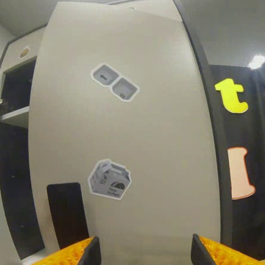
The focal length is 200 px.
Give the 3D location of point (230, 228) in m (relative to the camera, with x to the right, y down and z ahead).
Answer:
(0.152, 0.163, 0.229)

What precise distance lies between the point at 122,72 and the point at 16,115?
32.0cm

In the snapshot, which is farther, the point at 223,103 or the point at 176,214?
the point at 223,103

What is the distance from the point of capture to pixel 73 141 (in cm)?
23.8

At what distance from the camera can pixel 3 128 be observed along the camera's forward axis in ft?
1.425

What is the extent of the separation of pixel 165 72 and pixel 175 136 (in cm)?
11.4

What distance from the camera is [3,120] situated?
0.424 m

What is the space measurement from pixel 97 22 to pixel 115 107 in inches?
8.93

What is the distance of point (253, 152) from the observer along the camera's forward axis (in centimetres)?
90.5

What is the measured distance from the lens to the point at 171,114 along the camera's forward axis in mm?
258

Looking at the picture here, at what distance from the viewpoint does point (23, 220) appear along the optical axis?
0.418 metres

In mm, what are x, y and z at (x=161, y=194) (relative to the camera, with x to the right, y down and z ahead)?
(37, 91, 231)

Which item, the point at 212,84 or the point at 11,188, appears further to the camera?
the point at 11,188

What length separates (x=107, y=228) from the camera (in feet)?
0.702

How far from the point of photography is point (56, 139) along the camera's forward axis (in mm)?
238

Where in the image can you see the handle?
[67,214]

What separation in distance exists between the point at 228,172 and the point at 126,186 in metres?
0.151

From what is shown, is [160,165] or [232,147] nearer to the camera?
[160,165]
